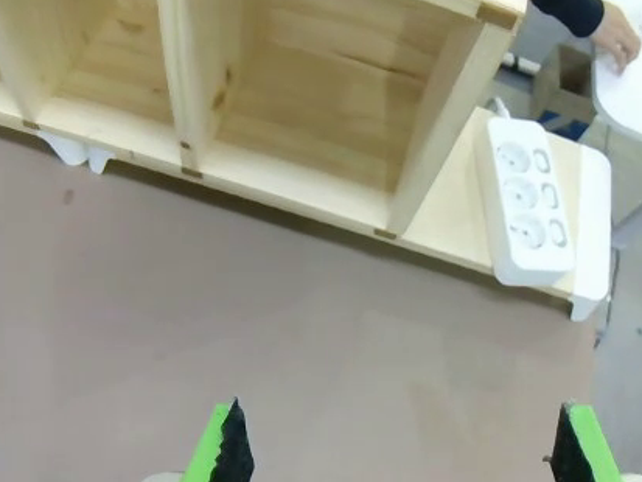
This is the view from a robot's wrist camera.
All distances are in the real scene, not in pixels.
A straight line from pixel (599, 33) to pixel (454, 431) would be 0.620 meters long.
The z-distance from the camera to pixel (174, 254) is 0.551 meters.
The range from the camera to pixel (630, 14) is 0.864 meters.
